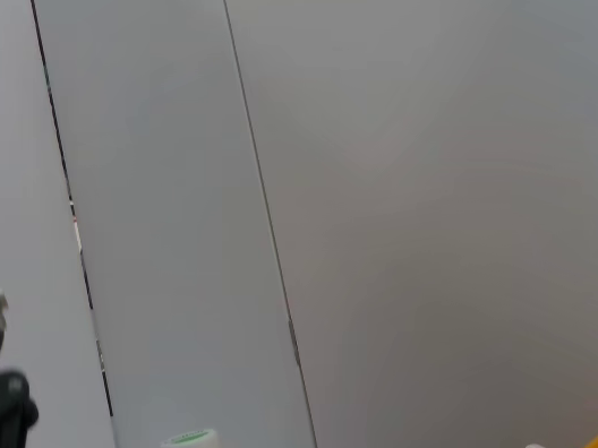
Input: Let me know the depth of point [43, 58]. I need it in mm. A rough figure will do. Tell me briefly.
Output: That's 1034 mm.
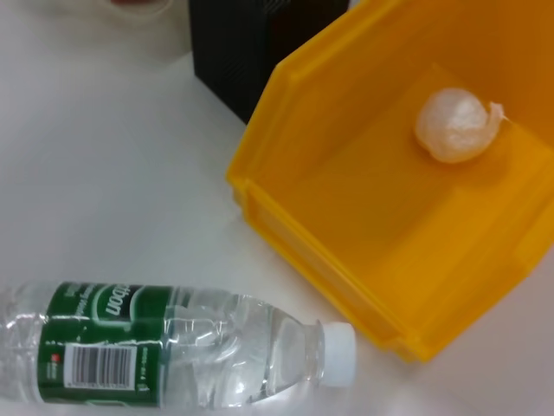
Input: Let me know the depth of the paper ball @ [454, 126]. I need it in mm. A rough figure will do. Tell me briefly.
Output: That's 336 mm.
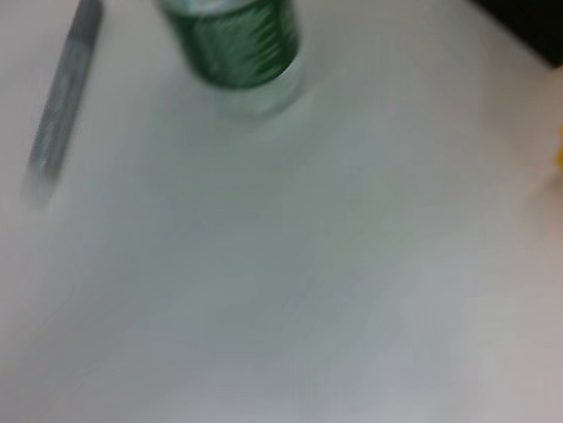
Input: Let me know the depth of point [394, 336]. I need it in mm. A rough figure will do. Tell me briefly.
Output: That's 267 mm.
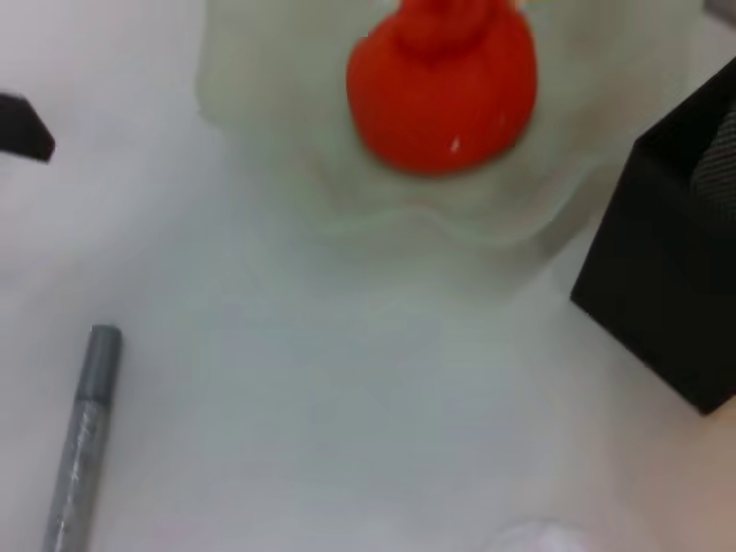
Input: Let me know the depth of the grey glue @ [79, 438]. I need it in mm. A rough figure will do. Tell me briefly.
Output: That's 284 mm.
